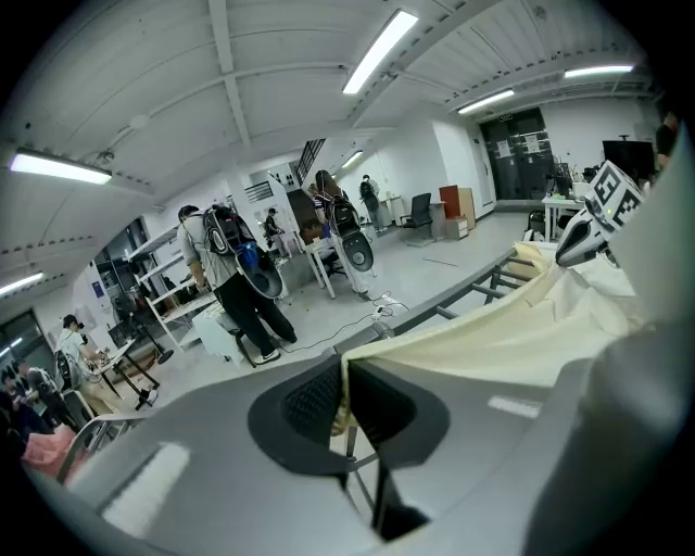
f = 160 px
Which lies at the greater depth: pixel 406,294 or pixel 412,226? Pixel 412,226
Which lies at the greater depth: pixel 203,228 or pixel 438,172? Pixel 438,172
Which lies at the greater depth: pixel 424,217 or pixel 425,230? Pixel 425,230
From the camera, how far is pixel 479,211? Approximately 3.28 m
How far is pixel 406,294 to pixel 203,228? Approximately 2.05 m
